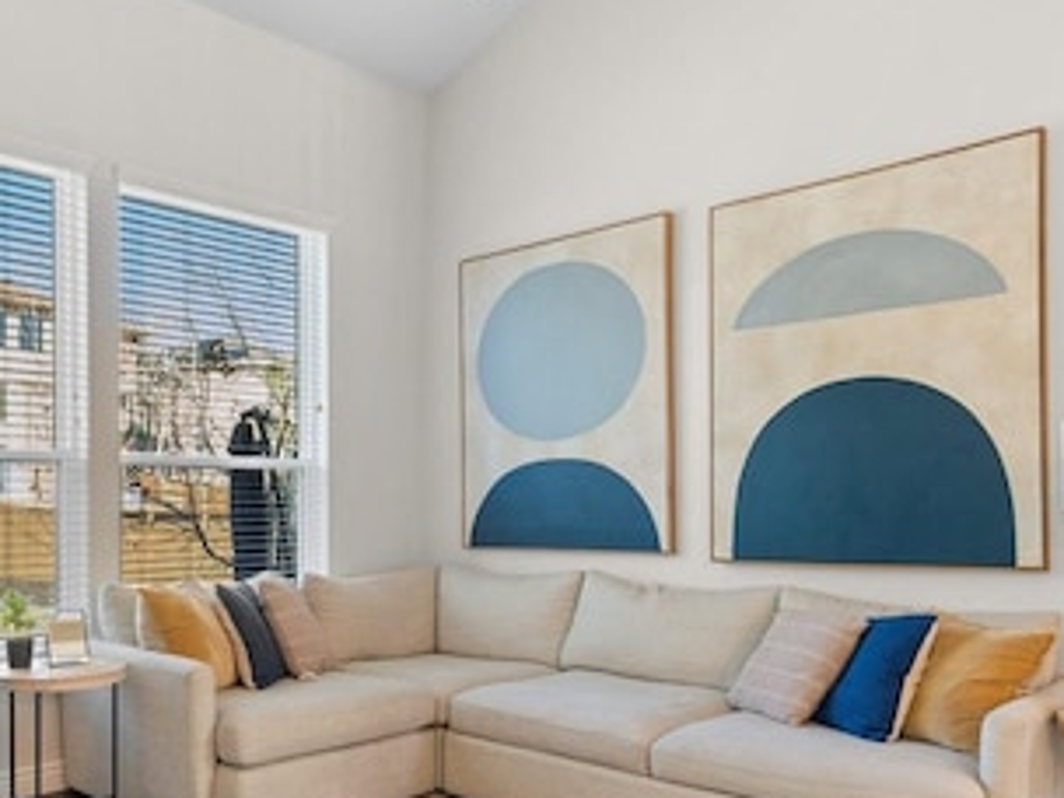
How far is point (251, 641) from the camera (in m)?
4.133
